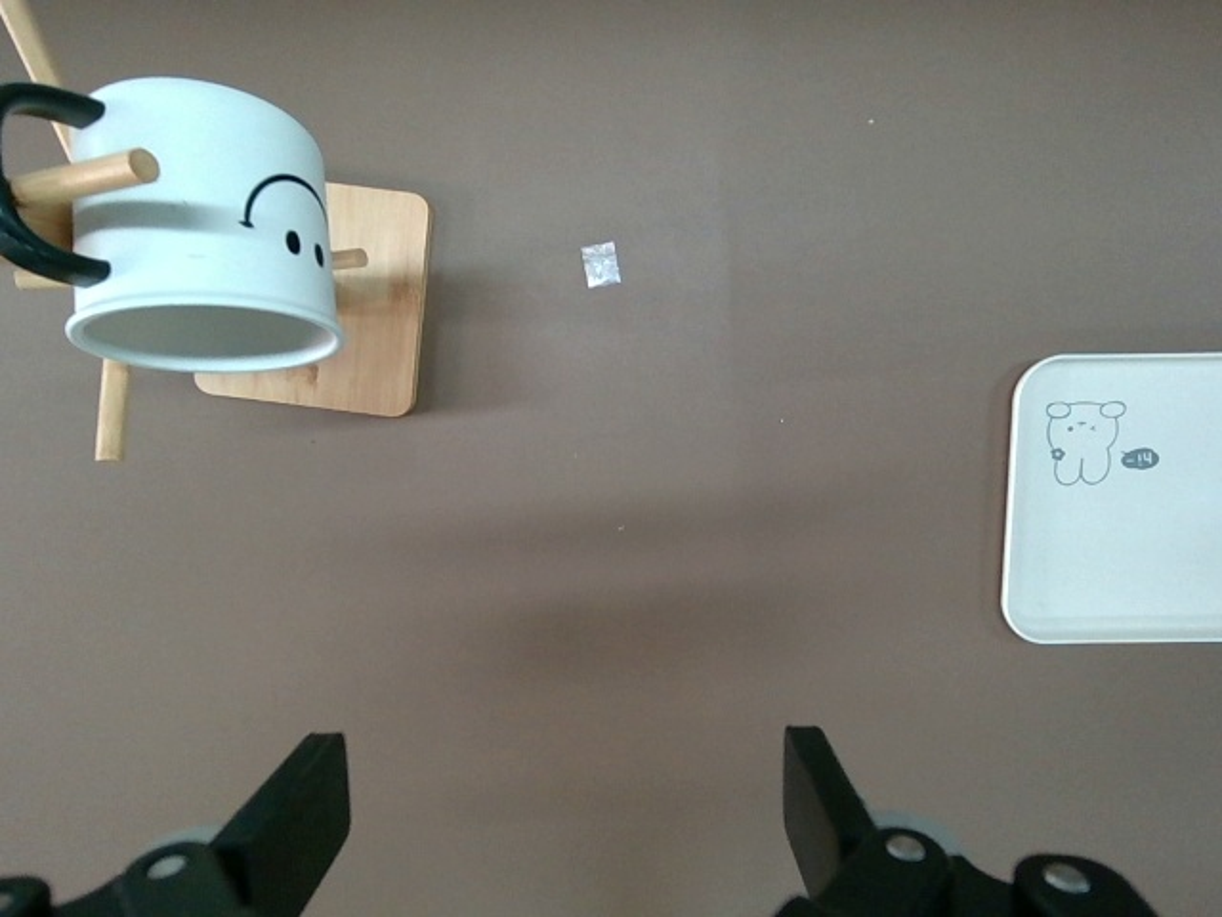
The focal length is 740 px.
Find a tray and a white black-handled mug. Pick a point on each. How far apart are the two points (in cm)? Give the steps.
Tray: pixel (1114, 507), depth ≈ 55.6 cm
White black-handled mug: pixel (197, 268), depth ≈ 25.1 cm
Difference across the image ≈ 52.9 cm
Depth difference = 55.6 - 25.1 = 30.5 cm
Total distance = sqrt(difference across the image^2 + depth difference^2) = sqrt(52.9^2 + 30.5^2) = 61.1 cm
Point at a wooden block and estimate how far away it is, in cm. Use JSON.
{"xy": [371, 377], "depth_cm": 53.8}
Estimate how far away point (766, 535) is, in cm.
56.1
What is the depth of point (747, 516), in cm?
55.9
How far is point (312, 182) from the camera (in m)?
0.29
